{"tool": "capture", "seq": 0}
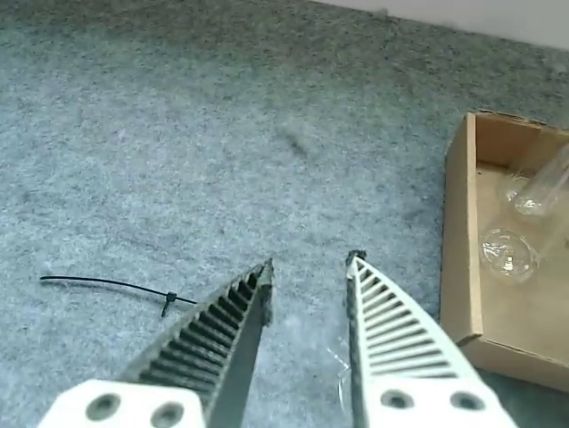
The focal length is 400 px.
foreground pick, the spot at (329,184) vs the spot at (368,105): the spot at (329,184)
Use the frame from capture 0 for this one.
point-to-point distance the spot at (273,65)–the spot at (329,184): 12.8 cm
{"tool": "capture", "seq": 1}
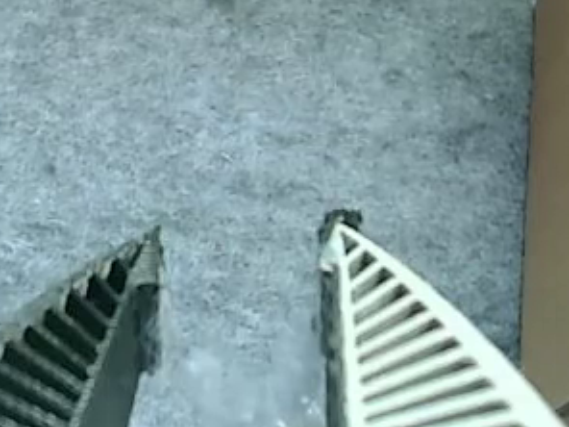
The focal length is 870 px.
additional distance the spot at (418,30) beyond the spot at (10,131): 4.0 cm
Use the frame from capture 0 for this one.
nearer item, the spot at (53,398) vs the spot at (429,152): the spot at (53,398)
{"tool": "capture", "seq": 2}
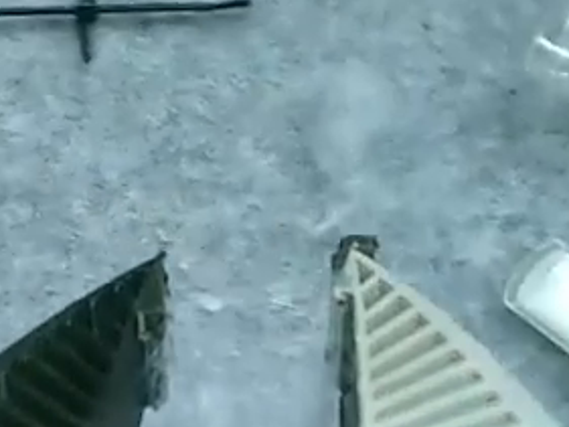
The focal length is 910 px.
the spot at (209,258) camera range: 20.0 cm
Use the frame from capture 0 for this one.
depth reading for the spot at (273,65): 33.8 cm
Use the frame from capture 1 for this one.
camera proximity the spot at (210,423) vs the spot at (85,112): the spot at (210,423)
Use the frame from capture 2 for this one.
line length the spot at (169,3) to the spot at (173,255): 5.5 cm
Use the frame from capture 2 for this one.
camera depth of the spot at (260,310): 20.3 cm
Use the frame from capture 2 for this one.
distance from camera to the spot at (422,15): 18.4 cm
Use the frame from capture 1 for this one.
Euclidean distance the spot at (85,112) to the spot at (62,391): 16.2 cm
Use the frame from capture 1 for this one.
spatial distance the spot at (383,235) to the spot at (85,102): 9.6 cm
